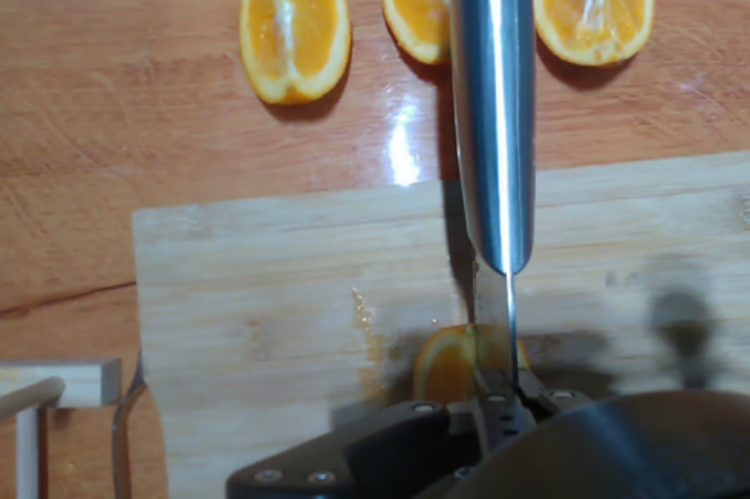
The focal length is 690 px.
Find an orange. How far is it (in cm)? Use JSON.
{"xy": [296, 34], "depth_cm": 29.9}
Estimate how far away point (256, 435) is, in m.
0.311
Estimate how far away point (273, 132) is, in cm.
33.3
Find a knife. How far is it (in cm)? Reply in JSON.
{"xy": [493, 40], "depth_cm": 20.0}
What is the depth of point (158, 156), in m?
0.335
